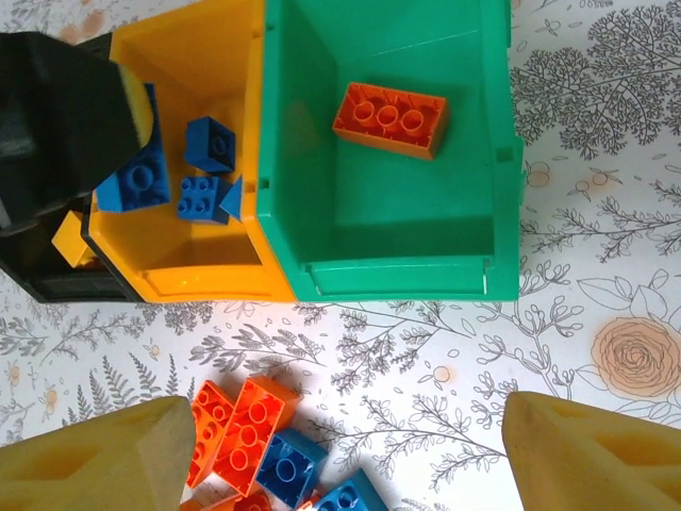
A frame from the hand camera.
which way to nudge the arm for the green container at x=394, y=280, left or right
Right
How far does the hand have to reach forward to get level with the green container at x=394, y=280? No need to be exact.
12 centimetres
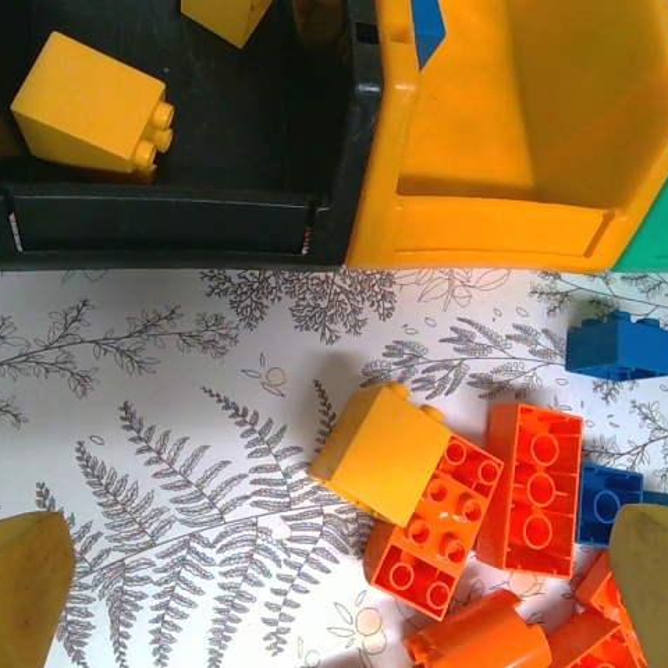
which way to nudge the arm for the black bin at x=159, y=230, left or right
Left
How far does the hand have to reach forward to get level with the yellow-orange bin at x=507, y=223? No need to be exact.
13 centimetres
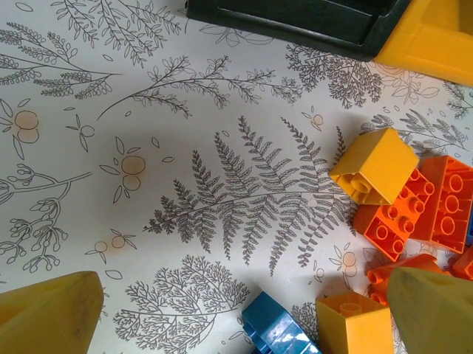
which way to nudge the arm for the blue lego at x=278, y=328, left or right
Right
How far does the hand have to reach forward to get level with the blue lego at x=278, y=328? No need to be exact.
3 centimetres
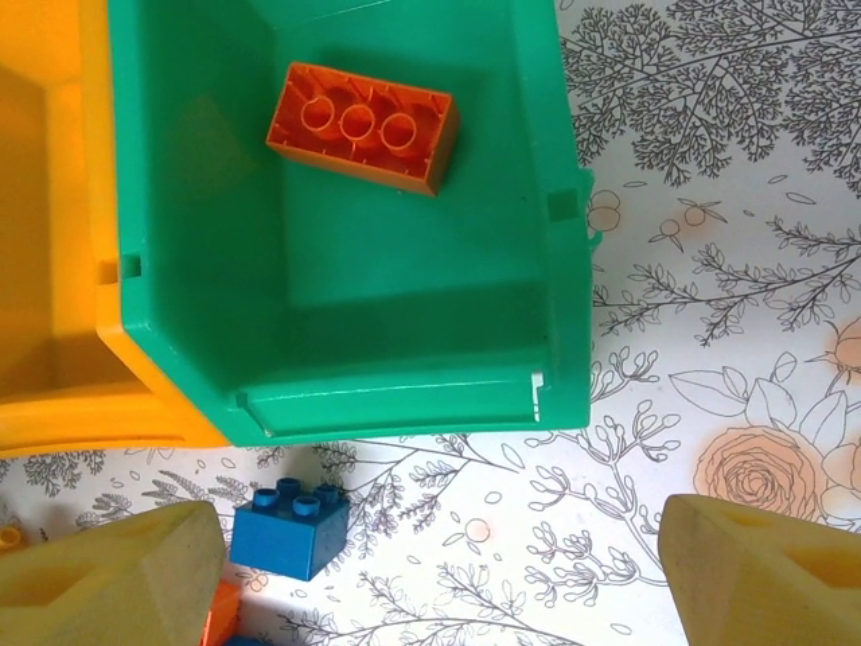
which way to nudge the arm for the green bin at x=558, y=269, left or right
Right
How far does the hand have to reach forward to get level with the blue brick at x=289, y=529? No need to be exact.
6 centimetres
